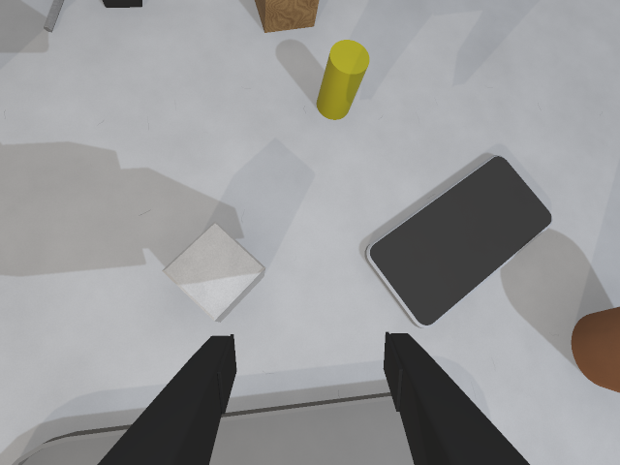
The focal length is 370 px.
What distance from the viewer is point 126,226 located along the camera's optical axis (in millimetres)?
253

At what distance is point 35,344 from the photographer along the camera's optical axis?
0.227 metres

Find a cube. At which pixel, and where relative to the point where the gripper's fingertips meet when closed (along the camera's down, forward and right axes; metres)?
(215, 271), offset (-0.024, 0.068, -0.055)

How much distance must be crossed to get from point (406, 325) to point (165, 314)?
167mm

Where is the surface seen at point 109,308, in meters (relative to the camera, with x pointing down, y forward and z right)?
(0.050, 0.238, -0.130)

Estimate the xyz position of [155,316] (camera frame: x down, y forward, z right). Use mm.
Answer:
(55, 241, -102)

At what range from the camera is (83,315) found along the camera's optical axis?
235 mm

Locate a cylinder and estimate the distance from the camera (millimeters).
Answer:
(342, 78), 251 millimeters

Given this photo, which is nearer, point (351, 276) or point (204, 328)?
point (204, 328)

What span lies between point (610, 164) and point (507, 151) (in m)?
0.101

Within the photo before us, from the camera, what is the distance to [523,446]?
25.4cm

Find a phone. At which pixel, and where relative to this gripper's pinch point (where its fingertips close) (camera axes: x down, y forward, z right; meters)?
[457, 240], offset (-0.041, 0.133, 0.112)

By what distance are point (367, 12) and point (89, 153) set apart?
265 mm

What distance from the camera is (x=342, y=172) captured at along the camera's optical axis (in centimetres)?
28.7

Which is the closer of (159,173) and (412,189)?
(159,173)

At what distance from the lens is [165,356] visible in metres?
0.235

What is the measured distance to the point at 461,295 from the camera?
26.7 centimetres

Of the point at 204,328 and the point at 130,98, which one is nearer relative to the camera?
the point at 204,328

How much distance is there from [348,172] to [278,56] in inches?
4.60

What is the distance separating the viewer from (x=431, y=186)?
0.296 meters
